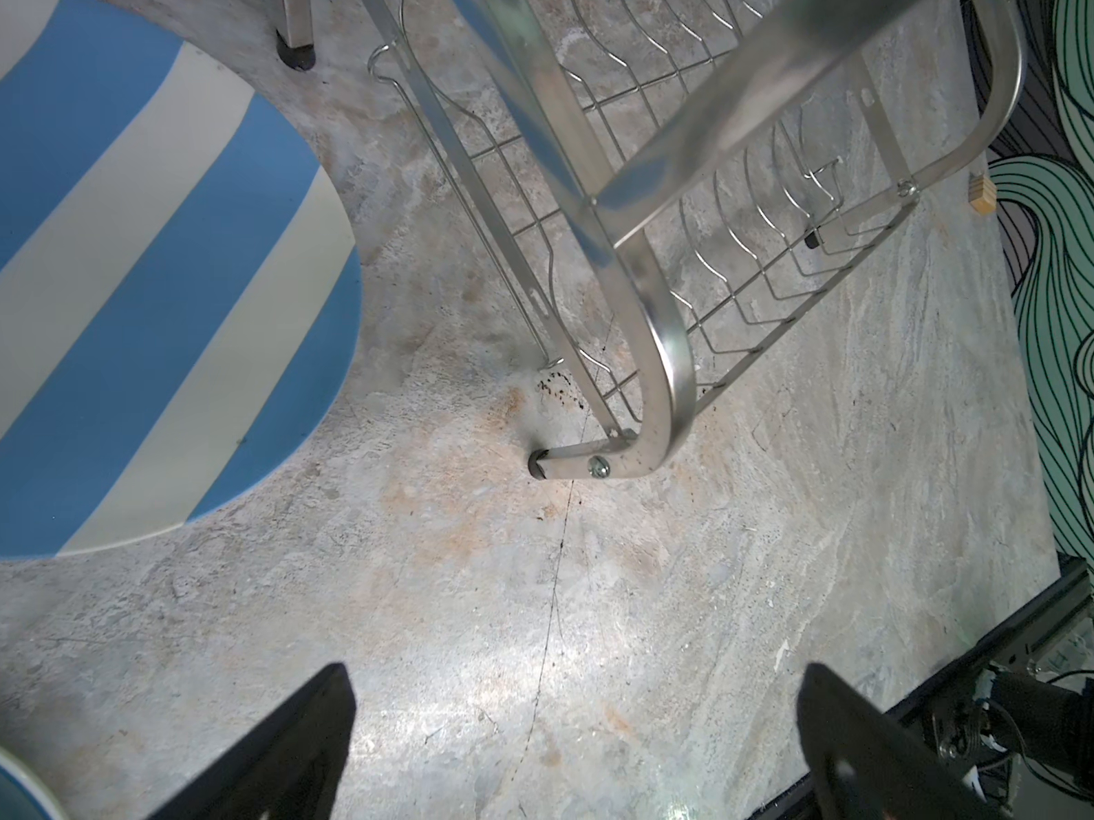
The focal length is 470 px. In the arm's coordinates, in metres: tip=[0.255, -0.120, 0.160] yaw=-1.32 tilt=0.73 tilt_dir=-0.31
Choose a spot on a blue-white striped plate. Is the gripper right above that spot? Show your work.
Blue-white striped plate: at (102, 281)
Going straight down, the gripper lands at: (435, 568)
Gap right in the image ≈ -0.134 m
Gap up in the image ≈ 0.115 m
Image right, in the arm's axes = (cos(yaw), sin(yaw)) = (cos(-1.32), sin(-1.32)) = (0.248, -0.969)
Image up, in the arm's axes = (-sin(yaw), cos(yaw)) = (0.969, 0.248)
Move = gap right × image right + gap up × image up = -0.134 × (0.248, -0.969) + 0.115 × (0.969, 0.248) = (0.078, 0.158) m
Target = tip + move = (0.255, -0.120) + (0.078, 0.158) = (0.333, 0.038) m
Distance to move = √(0.078² + 0.158²) = 0.176 m
Lined up (within 0.02 m)? 0.176 ≥ 0.02, so no
